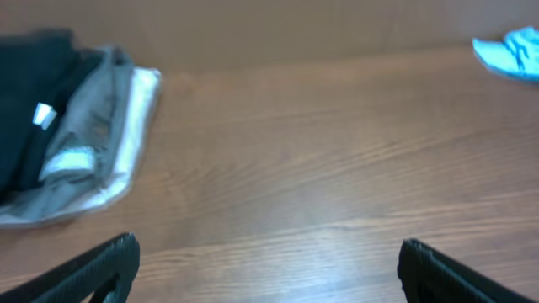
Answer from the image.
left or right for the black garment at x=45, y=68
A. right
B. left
B. left
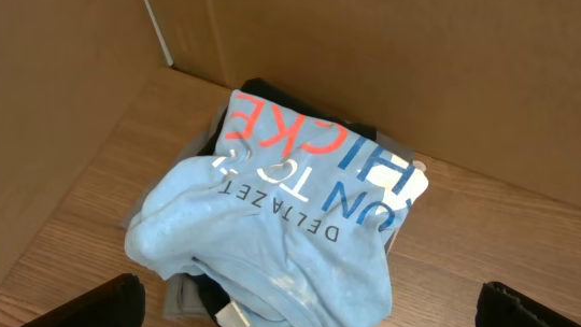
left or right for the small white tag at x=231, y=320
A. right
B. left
B. left
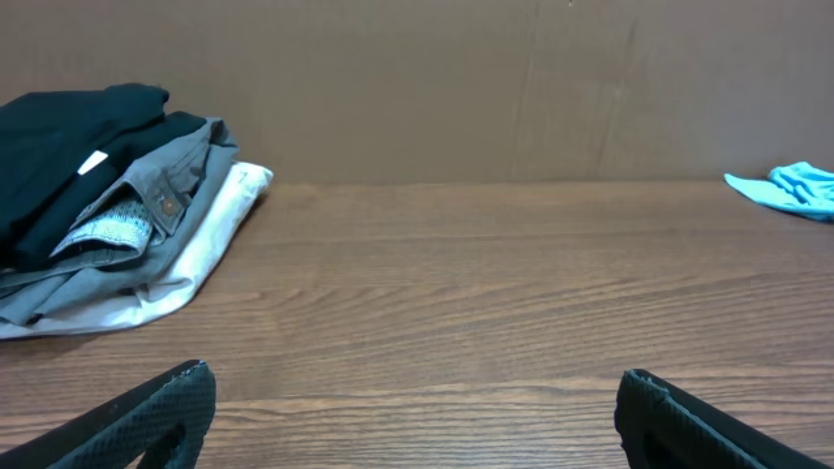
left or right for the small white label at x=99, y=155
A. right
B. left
B. left
